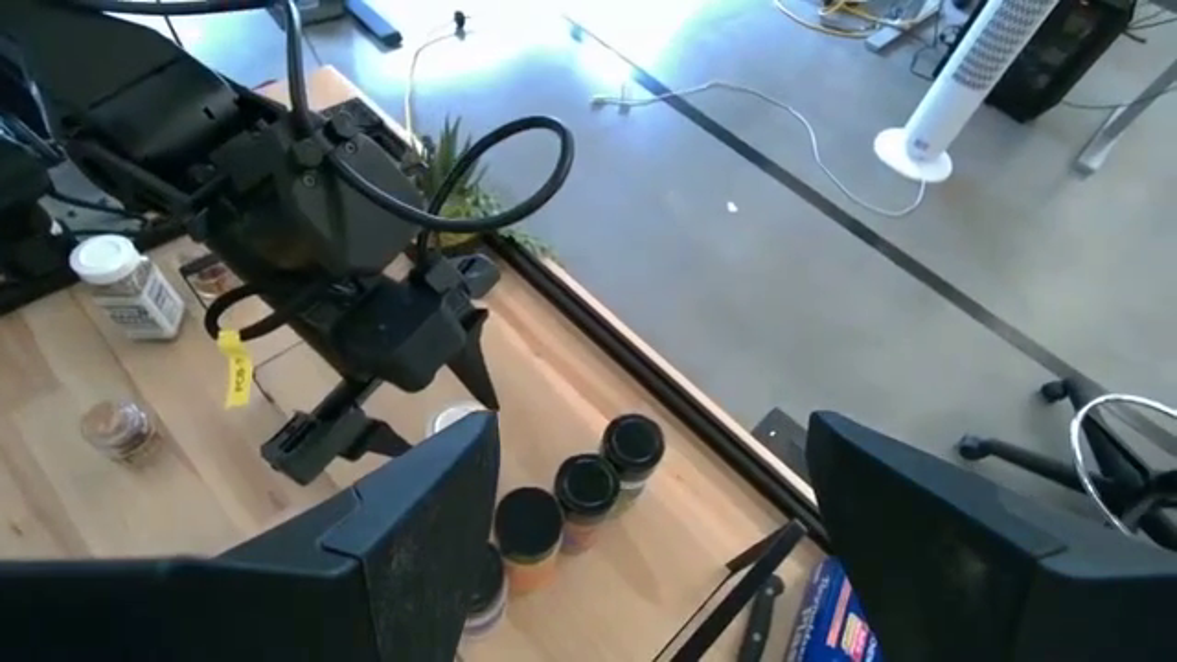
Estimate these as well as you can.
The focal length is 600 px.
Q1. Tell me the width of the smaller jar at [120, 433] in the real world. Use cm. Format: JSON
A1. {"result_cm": 5.4}

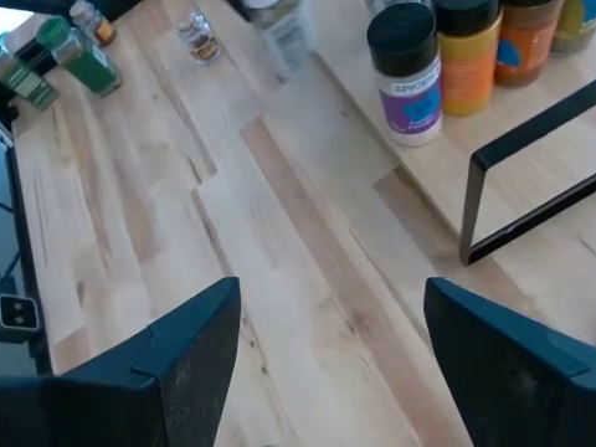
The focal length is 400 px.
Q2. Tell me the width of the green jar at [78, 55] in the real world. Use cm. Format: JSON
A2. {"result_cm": 4.9}

